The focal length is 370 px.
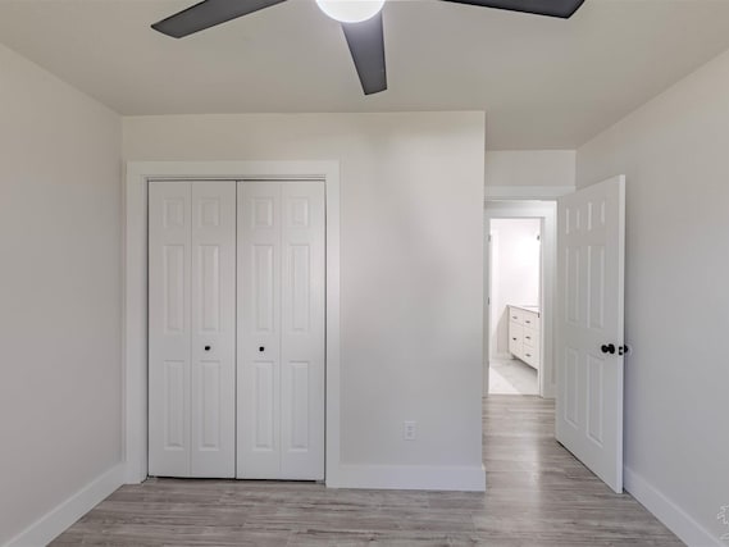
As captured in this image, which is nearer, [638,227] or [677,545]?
[677,545]

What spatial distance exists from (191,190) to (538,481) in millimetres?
2920

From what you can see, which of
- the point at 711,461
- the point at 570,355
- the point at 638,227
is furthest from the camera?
the point at 570,355

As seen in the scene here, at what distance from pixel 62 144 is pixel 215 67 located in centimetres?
92

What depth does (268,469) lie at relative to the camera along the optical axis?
7.79 ft

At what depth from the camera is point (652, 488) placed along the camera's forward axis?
2.00 meters

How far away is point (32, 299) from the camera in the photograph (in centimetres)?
181

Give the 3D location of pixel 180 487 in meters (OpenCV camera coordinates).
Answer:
(-1.15, 1.34, 2.34)

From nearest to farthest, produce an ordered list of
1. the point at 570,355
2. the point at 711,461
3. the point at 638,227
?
the point at 711,461
the point at 638,227
the point at 570,355

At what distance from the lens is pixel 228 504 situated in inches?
85.0

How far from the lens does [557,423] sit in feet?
9.45

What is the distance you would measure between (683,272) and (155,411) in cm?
319

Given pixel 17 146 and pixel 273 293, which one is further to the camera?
pixel 273 293

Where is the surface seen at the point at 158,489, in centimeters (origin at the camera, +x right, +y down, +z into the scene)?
(-126, 133, 231)

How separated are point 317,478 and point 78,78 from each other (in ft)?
8.56

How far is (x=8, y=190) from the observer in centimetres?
171

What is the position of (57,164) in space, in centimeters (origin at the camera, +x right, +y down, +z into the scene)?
(-156, -56, 194)

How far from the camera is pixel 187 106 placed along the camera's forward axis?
2248 millimetres

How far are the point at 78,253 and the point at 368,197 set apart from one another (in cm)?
164

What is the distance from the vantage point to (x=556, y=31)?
1459 millimetres

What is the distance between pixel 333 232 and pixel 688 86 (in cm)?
202

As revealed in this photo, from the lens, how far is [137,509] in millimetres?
2130

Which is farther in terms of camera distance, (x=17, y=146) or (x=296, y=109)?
(x=296, y=109)
